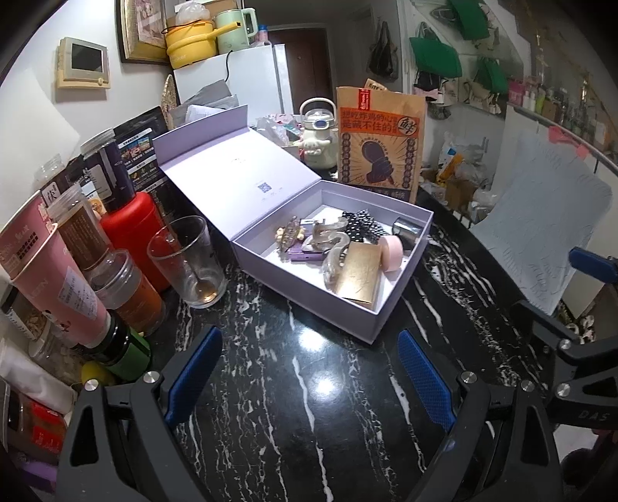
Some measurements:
[request] Tell me the distance from the viewpoint to the brown paper bag @ (381, 147).
[reply] Around 36.7 centimeters.
[request] Next: the spoon @ (187, 263) or the black dotted scrunchie @ (363, 226), which is closer to the camera?
[reply] The spoon is closer to the camera.
[request] Is the small metal tin @ (406, 228) set back farther from the camera than the gold case @ (357, 276)? Answer yes or no.
[reply] yes
[request] What distance is the spot at pixel (488, 342) from the camera at?
[reply] I'd say 22.5 centimeters.
[request] Give the depth of the pink tape roll @ (392, 253) relative to the camera.
[reply] About 29.4 centimeters from the camera.
[request] In terms of depth, which comes first from the camera: the red bottle @ (133, 236) or the spot at pixel (238, 170)?
[reply] The red bottle @ (133, 236) is closest.
[request] Can you tell how far the spot at pixel (268, 414) is from the camera?
[reply] Around 20.7 centimeters.
[request] Determine whether the spot at pixel (263, 437) or the spot at pixel (226, 64) is closer to the camera.
[reply] The spot at pixel (263, 437) is the nearer one.
